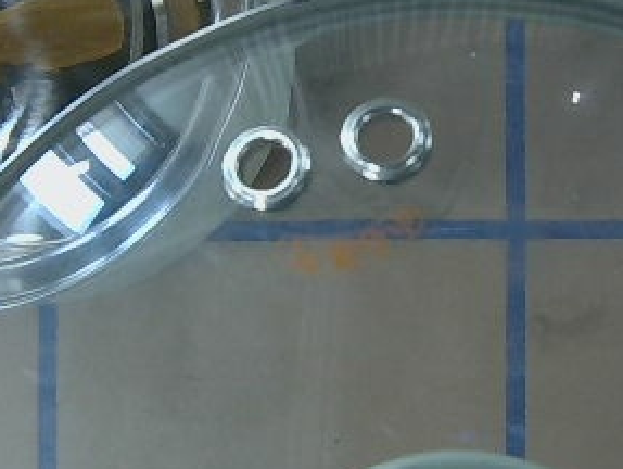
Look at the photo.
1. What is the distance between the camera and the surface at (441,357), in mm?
490mm
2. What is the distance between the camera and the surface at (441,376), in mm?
489mm
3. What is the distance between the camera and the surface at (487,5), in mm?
194mm
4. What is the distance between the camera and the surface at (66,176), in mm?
213mm
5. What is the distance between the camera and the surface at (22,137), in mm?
477mm
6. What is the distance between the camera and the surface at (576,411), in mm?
488mm
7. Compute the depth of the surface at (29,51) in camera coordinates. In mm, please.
474mm
